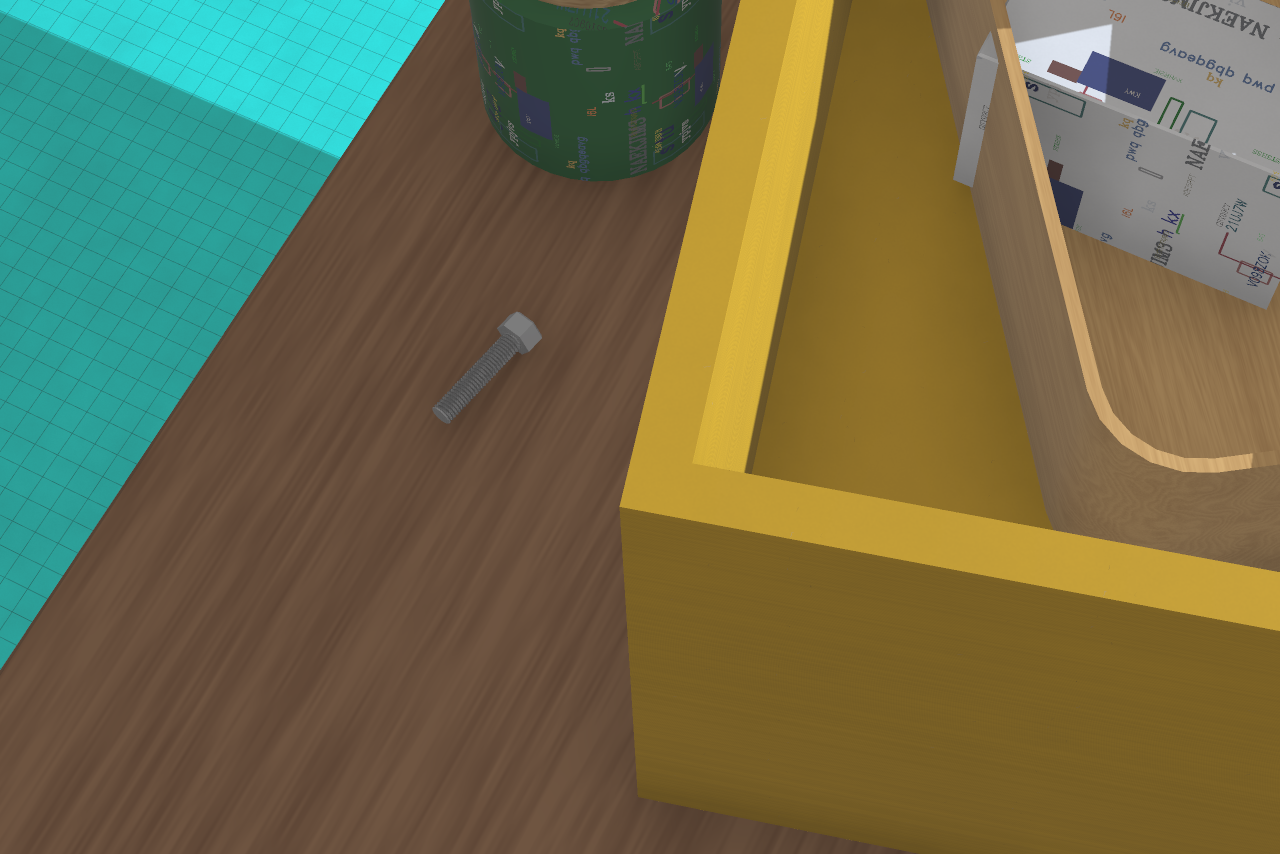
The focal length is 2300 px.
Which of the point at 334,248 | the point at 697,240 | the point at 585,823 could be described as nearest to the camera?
the point at 697,240

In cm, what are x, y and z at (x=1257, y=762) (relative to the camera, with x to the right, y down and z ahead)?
(15.5, 8.4, 57.7)

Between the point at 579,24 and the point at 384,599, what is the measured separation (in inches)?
7.70

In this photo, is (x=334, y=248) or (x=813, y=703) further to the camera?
(x=334, y=248)

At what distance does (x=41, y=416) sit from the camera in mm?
1534

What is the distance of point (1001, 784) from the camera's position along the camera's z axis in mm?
634

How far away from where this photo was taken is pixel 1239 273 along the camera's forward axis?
2.531 ft

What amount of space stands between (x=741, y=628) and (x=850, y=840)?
0.164m

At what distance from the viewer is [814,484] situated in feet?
2.494

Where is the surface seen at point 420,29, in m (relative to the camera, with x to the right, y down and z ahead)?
(-0.159, -0.288, 1.668)

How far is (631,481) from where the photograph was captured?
20.57 inches

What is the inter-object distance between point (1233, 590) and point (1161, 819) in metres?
0.143

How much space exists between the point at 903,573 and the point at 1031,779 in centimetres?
13.1

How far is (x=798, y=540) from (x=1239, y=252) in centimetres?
30.7

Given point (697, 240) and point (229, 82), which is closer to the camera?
point (697, 240)

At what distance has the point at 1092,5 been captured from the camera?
29.42 inches

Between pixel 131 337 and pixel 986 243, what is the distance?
0.895 m

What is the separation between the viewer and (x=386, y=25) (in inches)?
65.75

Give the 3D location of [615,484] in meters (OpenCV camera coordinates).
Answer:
(-0.008, 0.019, 0.765)

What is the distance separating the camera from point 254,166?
1.618m

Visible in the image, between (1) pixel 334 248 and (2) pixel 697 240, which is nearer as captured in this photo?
(2) pixel 697 240

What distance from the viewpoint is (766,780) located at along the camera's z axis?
67.5 cm

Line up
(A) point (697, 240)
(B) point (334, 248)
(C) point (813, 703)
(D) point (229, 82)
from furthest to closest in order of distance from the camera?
(D) point (229, 82) > (B) point (334, 248) > (C) point (813, 703) > (A) point (697, 240)
